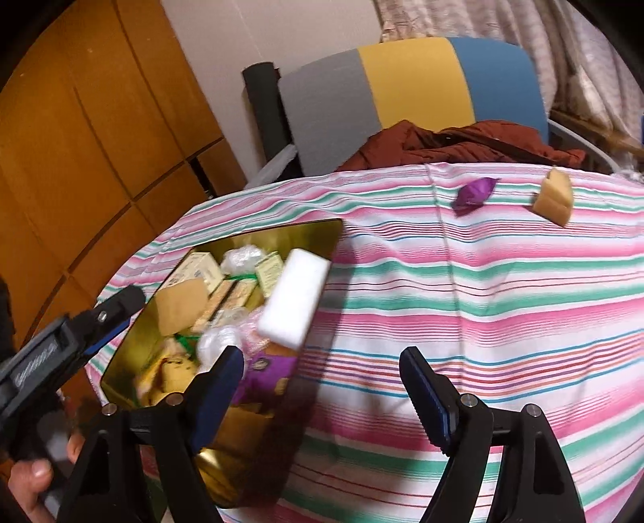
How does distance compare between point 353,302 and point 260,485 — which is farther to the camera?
point 353,302

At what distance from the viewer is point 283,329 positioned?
193 mm

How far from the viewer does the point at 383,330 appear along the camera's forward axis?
0.656 feet

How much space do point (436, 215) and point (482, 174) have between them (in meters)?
0.161

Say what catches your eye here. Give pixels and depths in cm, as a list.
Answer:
- purple wrapped candy [473,193]: 24.8 cm
- gold tin box [281,237]: 30.1 cm
- rust-brown garment [463,144]: 43.2 cm
- purple packet [268,370]: 17.3 cm
- white foam block [296,297]: 21.2 cm

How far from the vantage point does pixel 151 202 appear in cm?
78.8

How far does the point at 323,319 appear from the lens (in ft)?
0.621

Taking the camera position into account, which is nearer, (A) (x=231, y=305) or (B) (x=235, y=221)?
(A) (x=231, y=305)

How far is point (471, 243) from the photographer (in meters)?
0.238

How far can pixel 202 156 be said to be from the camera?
1038mm

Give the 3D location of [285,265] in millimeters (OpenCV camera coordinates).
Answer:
(-32, -15, 232)

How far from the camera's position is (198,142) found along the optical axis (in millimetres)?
1008

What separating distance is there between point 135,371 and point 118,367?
2.9 cm

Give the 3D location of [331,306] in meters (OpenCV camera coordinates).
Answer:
(0.009, 0.021, 0.204)

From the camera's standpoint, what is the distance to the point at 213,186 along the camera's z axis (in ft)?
3.775

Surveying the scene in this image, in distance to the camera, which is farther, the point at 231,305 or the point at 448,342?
the point at 231,305

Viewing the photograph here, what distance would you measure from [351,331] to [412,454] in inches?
4.60

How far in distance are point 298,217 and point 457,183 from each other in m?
0.262
